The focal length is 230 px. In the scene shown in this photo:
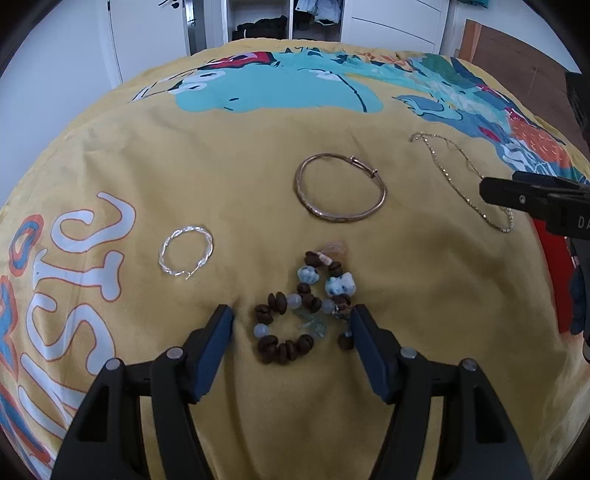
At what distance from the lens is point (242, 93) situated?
0.255 m

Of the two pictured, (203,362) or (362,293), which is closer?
(203,362)

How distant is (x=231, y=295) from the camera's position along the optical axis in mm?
112

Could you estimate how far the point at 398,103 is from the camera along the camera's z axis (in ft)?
0.872

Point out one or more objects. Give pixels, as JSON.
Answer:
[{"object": "wooden headboard", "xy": [516, 62]}, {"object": "gold bangle", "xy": [325, 216]}, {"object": "silver twisted hoop", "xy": [186, 251]}]

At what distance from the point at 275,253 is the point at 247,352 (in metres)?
0.057

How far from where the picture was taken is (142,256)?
0.120 m

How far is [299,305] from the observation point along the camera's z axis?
4.37 inches

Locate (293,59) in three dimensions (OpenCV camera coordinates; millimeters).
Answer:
(3, -454, 402)

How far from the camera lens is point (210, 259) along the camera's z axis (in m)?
0.123

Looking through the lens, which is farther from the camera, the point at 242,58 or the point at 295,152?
the point at 242,58

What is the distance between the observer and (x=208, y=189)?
15.2cm

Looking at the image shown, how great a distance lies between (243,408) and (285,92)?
1.100 ft

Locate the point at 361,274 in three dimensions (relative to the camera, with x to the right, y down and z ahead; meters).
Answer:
(0.039, 0.014, 0.124)

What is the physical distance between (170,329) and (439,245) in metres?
0.176

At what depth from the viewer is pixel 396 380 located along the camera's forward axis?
0.201 ft

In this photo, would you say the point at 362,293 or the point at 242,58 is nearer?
the point at 362,293

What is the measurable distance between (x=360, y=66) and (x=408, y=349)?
605 millimetres
